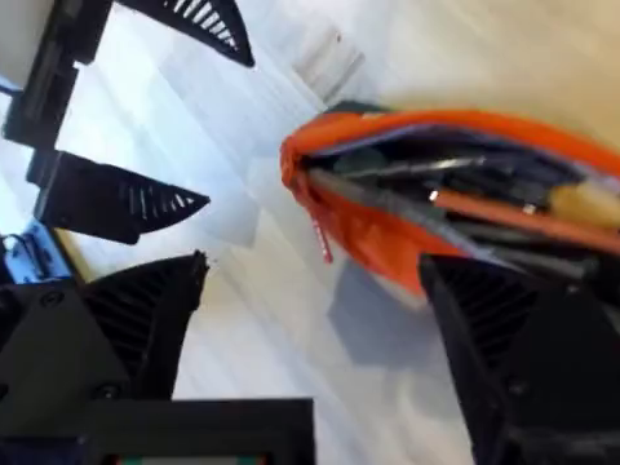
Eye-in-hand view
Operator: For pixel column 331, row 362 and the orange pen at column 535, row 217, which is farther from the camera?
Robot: pixel column 331, row 362
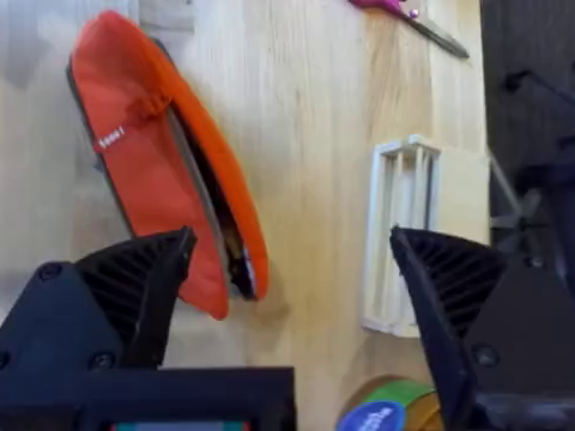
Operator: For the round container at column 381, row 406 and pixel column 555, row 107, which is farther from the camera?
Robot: pixel column 555, row 107
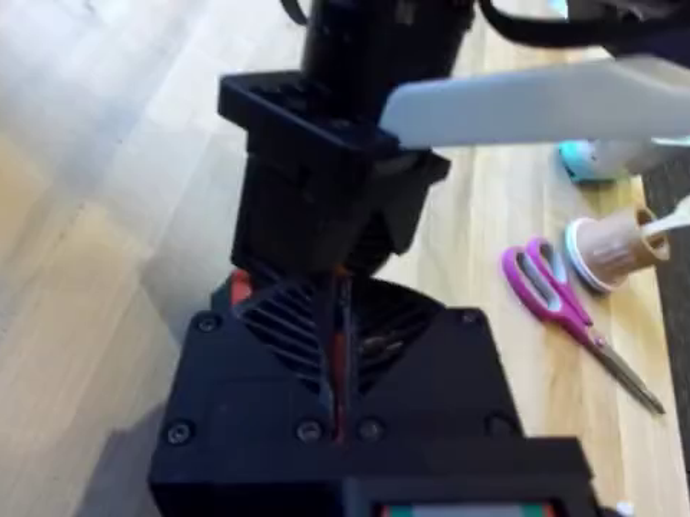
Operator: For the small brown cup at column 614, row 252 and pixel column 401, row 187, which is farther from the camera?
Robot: small brown cup at column 614, row 252
